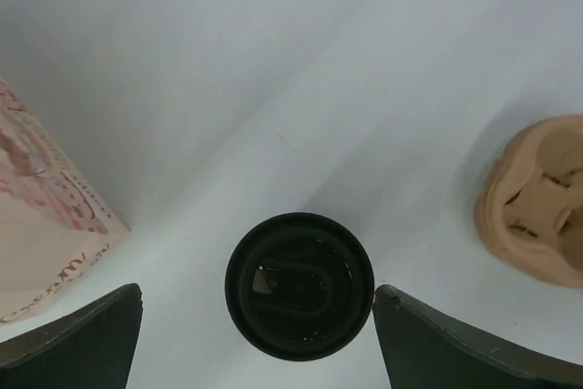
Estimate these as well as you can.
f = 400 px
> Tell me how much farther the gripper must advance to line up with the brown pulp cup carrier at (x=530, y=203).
137 mm
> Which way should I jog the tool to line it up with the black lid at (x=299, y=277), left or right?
right
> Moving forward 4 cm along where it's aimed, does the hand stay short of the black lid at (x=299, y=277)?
yes
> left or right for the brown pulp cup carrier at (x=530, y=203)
right
